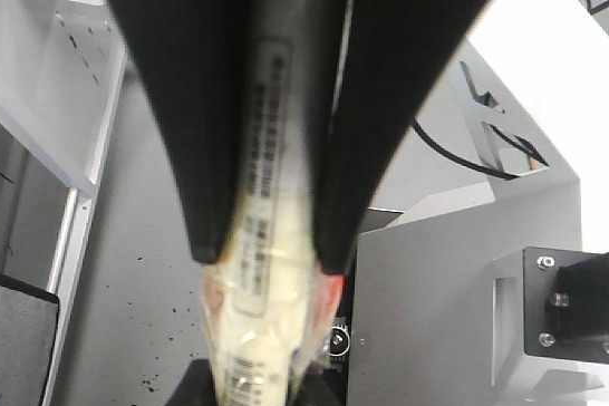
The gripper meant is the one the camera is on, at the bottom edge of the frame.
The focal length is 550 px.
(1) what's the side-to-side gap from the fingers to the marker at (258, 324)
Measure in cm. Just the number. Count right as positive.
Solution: +0.1
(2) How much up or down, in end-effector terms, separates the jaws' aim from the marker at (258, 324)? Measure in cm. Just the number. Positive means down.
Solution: -2.7
